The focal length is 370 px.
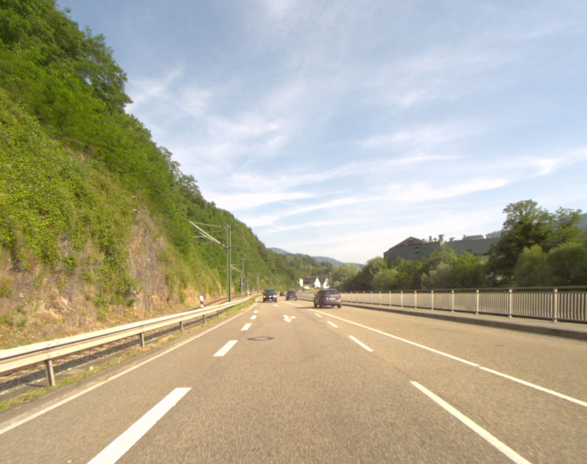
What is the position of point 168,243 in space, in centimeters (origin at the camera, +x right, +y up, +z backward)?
(-1418, -148, -4146)

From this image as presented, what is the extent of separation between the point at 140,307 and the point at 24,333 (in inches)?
537

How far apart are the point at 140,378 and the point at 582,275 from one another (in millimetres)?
44409

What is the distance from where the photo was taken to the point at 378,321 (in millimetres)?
17577

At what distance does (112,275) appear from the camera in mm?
22775

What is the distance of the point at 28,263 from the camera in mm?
15638

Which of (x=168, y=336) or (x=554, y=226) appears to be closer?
(x=168, y=336)

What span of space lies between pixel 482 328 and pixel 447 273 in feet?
174

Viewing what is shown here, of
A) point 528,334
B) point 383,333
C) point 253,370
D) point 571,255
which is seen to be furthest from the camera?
point 571,255

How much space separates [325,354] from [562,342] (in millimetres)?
6624

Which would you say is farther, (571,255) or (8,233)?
(571,255)

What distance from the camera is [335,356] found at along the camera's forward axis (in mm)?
8810

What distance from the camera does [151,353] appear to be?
30.6 ft

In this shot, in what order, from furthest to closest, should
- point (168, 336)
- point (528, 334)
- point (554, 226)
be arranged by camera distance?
point (554, 226) → point (168, 336) → point (528, 334)

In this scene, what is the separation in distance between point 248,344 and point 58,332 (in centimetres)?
949

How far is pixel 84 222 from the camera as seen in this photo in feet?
69.8

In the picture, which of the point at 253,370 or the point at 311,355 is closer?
the point at 253,370

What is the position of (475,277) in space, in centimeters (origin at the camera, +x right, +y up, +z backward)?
(2800, -735, -5647)

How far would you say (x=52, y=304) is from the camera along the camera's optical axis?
1634cm

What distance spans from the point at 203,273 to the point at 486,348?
203 ft

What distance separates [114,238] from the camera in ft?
76.1

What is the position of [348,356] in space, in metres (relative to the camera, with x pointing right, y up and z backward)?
(1.36, -3.11, -8.74)

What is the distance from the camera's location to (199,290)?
189 ft
